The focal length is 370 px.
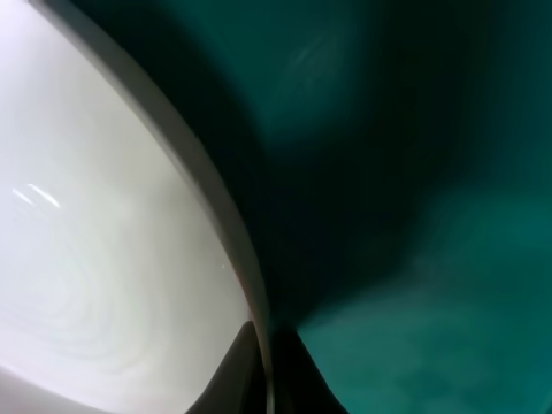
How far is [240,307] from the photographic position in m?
0.096

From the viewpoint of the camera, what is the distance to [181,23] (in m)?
0.075

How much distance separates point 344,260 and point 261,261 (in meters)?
0.021

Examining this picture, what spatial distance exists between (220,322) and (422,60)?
78 millimetres

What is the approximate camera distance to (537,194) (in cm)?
7.4

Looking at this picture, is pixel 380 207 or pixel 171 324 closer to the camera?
pixel 380 207

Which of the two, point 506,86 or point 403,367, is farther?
point 403,367

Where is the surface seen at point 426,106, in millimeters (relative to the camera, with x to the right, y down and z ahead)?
(29, -19, 72)

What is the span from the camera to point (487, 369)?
0.098 meters

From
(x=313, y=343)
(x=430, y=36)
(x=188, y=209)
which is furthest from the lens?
(x=313, y=343)

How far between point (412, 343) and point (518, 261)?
0.113ft

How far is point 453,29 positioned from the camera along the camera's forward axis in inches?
2.55

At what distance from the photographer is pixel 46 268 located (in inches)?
4.22

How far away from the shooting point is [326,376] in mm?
113

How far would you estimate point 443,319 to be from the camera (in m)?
0.093

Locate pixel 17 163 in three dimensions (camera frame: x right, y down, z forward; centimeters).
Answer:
(-6.5, -1.1, 9.2)

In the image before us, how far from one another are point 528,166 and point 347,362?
0.231 ft

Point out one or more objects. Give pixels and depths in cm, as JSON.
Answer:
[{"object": "plate", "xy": [40, 231], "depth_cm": 10.1}]
